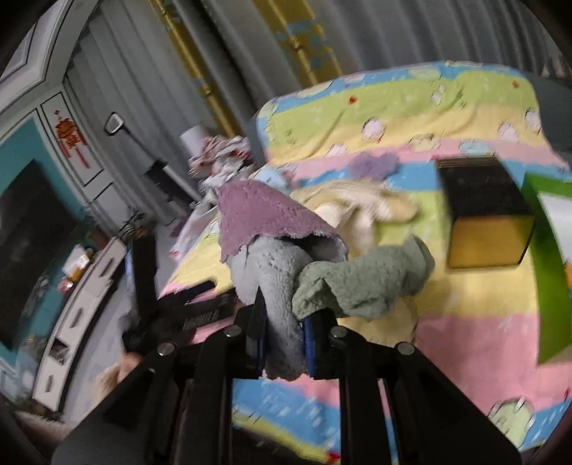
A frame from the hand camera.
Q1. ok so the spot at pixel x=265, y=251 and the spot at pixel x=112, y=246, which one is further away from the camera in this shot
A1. The spot at pixel x=112, y=246 sits farther back.

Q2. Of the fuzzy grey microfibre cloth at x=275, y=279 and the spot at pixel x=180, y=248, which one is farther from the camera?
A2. The spot at pixel x=180, y=248, by depth.

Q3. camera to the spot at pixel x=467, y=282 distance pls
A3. 20.5cm.

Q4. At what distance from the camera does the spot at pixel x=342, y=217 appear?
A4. About 28.9cm from the camera.

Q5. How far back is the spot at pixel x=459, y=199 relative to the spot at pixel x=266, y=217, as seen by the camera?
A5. The spot at pixel x=459, y=199 is 6.9cm farther back.

